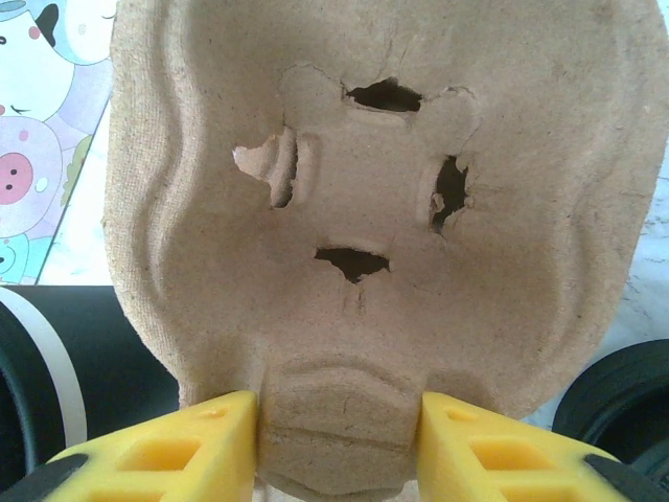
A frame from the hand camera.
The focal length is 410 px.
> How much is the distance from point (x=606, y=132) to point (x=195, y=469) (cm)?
9.0
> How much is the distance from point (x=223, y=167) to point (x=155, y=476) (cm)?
5.8
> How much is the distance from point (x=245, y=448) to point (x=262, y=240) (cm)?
5.1
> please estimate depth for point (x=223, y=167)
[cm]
8.8
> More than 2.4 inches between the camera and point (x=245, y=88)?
Yes
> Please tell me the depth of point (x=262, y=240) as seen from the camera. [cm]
11.0
